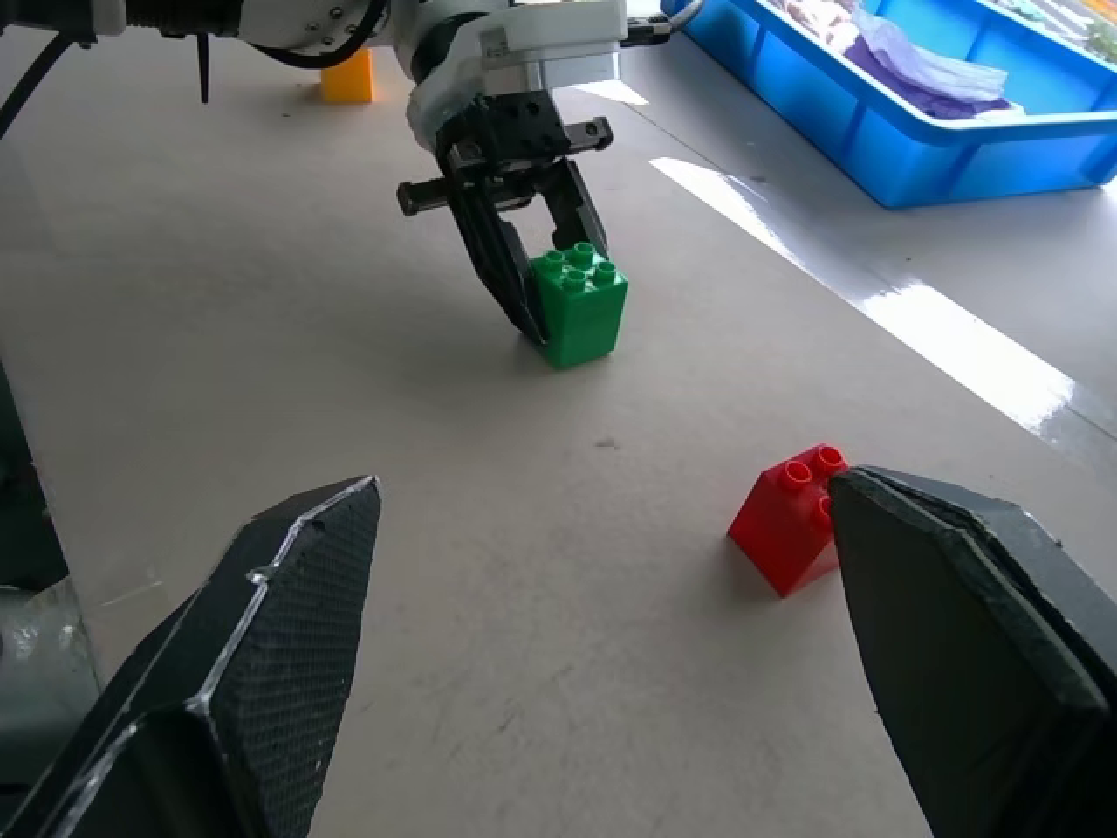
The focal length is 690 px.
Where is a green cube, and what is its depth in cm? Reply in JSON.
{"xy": [583, 288], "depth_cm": 26.8}
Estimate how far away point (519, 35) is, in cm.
24.6
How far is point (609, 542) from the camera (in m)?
0.237
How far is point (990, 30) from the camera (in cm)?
55.7
